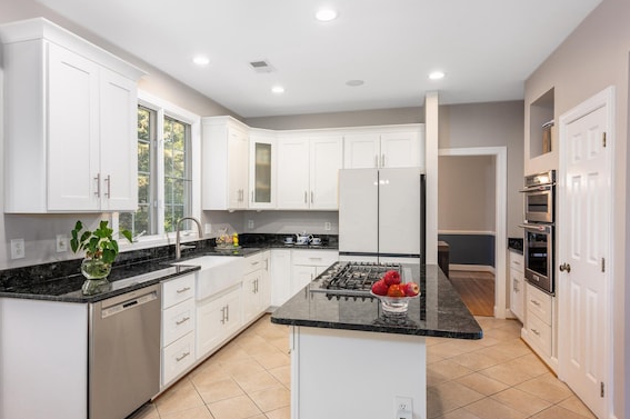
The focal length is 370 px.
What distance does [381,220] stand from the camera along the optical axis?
4.15 m

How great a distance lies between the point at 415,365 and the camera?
5.28 ft

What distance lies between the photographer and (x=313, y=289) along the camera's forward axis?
6.67 feet

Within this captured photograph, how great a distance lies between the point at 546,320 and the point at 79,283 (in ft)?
12.1

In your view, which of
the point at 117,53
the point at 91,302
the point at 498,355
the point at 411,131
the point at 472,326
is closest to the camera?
the point at 472,326

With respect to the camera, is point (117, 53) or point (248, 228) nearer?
point (117, 53)

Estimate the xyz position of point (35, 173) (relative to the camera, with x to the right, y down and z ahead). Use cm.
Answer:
(-158, -20, 201)

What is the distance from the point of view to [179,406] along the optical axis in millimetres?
2508

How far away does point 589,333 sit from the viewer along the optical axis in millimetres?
2559

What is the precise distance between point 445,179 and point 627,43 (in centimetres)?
597

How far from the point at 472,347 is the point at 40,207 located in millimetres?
3776

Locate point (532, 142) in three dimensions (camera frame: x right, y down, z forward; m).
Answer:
(2.17, -0.67, 3.75)

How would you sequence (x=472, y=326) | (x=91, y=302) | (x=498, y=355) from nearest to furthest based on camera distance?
(x=472, y=326) → (x=91, y=302) → (x=498, y=355)

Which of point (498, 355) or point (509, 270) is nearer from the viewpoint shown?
point (498, 355)

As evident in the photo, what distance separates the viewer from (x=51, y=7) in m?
2.32

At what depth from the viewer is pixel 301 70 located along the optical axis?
3513 mm

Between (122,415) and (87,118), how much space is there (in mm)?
1839

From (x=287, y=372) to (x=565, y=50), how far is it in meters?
3.41

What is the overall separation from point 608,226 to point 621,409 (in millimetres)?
1056

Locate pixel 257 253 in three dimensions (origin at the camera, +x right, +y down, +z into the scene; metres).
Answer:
(-0.68, 0.52, 4.25)

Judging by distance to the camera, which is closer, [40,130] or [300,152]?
[40,130]

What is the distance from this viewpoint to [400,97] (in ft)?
14.5

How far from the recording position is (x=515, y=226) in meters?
4.54
